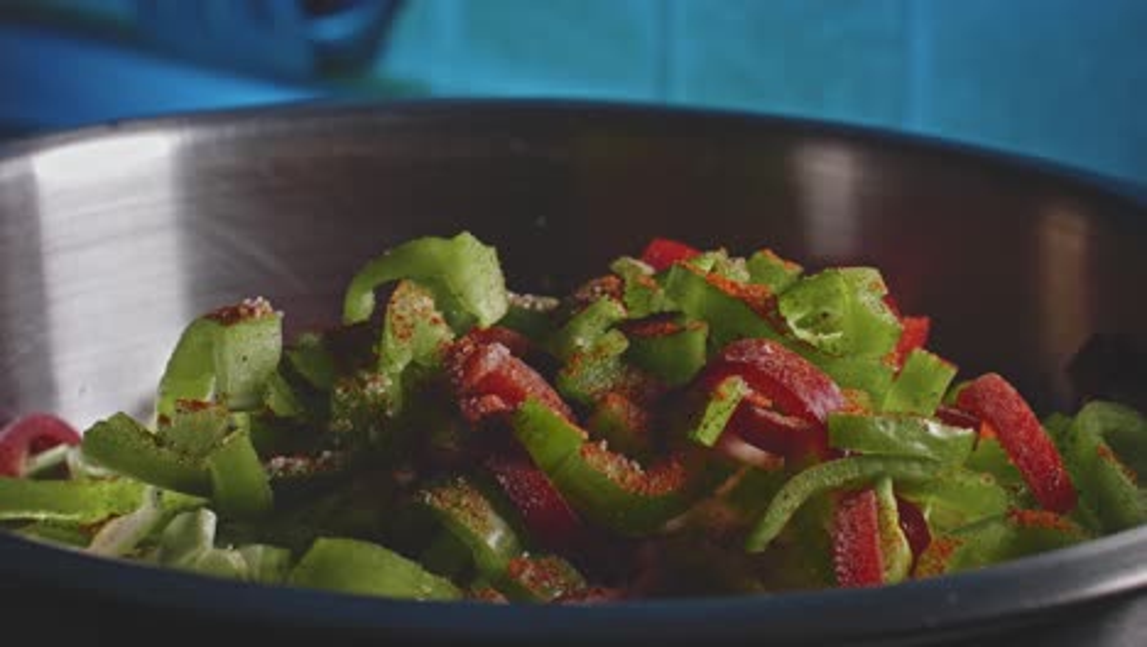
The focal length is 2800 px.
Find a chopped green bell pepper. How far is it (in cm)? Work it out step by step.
Pixel: (609, 474)
Edge pixels: (515, 432), (687, 508)
Apparent size = √((687 − 515)² + (508 − 432)²) = 188 px
Physical size ≈ 4.1 cm
Distance from the camera = focal length × physical size / apparent size = 2800 × 4.1 / 188 = 61.1 cm
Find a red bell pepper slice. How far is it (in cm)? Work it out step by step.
Pixel: (778, 378)
Edge pixels: (719, 354), (844, 405)
Apparent size = √((844 − 719)² + (405 − 354)²) = 135 px
Physical size ≈ 3.1 cm
Distance from the camera = focal length × physical size / apparent size = 2800 × 3.1 / 135 = 64.3 cm
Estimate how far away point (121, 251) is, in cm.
78.7
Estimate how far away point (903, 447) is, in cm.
61.5
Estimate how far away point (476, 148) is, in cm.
82.1
